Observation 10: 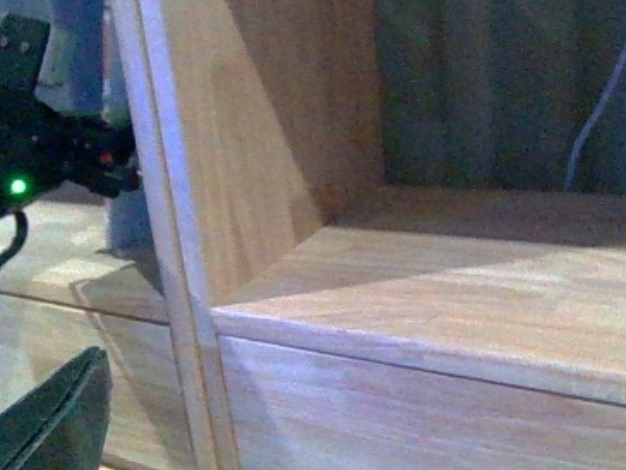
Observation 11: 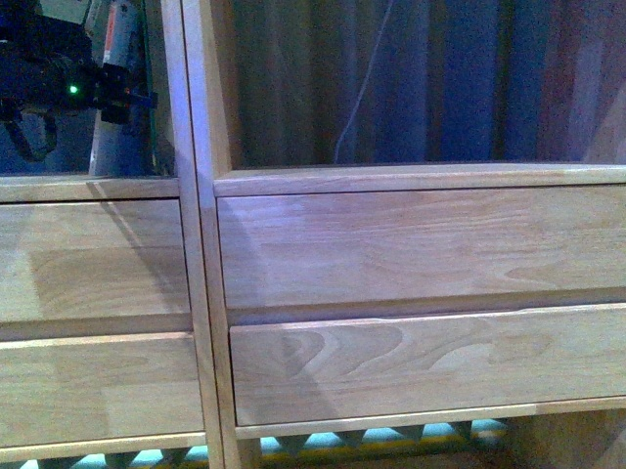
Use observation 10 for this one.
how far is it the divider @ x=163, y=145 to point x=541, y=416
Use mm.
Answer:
270 millimetres
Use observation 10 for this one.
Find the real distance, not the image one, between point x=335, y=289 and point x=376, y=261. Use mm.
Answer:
53 millimetres
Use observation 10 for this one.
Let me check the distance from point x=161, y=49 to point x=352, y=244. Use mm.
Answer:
221 millimetres
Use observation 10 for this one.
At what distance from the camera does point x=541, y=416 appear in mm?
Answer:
365 millimetres
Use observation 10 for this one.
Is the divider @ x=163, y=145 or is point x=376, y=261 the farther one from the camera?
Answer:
Point x=376, y=261
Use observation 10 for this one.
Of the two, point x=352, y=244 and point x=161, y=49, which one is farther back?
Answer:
Point x=352, y=244
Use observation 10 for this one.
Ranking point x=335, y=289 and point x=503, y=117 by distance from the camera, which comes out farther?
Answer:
Point x=503, y=117
